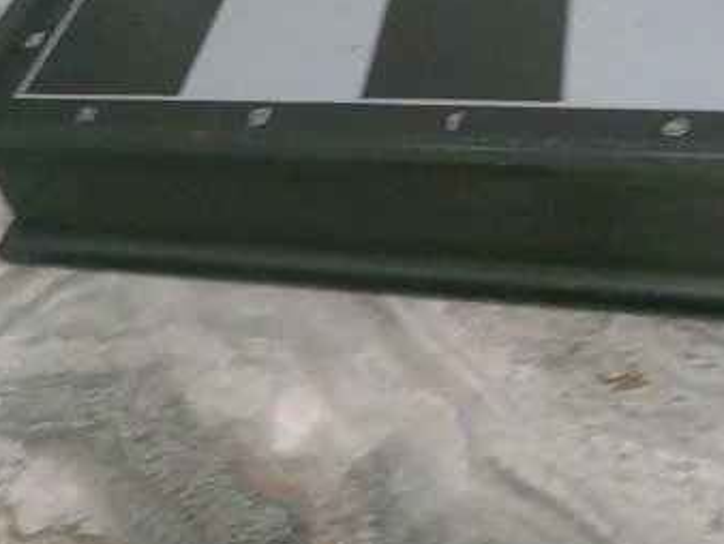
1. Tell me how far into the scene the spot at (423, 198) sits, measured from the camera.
Roughly 0.163 m from the viewpoint.
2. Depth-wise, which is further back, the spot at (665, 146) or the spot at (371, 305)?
The spot at (371, 305) is farther.
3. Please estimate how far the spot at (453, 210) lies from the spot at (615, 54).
Roughly 0.044 m.
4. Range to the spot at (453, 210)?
That's 0.164 m.
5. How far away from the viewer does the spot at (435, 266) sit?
0.180 m, roughly.
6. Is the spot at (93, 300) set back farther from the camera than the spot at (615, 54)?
yes
